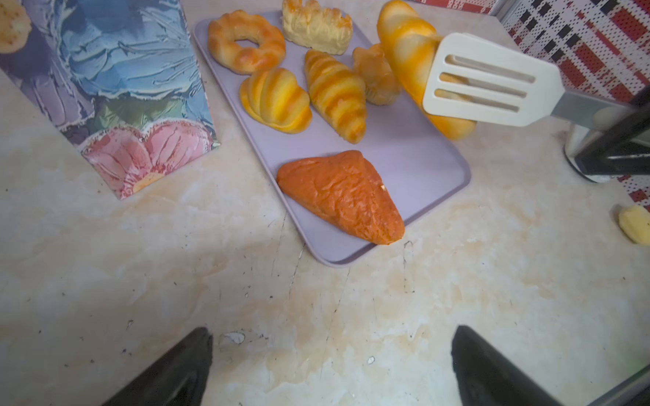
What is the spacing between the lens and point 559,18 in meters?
0.559

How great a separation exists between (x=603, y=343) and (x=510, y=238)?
0.153m

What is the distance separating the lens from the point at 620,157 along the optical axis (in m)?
0.159

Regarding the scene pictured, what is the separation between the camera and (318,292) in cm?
25.0

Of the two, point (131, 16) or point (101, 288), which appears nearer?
point (131, 16)

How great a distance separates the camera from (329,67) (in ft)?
1.064

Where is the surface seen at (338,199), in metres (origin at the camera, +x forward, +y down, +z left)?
(0.246, -0.003, -0.014)

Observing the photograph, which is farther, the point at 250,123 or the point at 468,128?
the point at 250,123

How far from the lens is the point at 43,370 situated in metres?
0.185

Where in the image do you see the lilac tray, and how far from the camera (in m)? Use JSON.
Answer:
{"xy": [424, 154], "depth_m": 0.357}

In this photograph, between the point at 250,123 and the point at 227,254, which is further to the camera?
the point at 250,123

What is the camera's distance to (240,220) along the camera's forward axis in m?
0.262

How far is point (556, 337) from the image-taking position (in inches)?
11.30

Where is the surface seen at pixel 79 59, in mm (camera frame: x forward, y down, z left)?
(153, -81, 148)

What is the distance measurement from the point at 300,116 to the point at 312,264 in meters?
0.167

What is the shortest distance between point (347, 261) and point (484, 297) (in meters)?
0.172

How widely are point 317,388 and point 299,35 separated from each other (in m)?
0.423

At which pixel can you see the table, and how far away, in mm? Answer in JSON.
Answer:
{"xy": [317, 308], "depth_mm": 243}

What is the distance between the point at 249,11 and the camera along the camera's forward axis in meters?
0.406
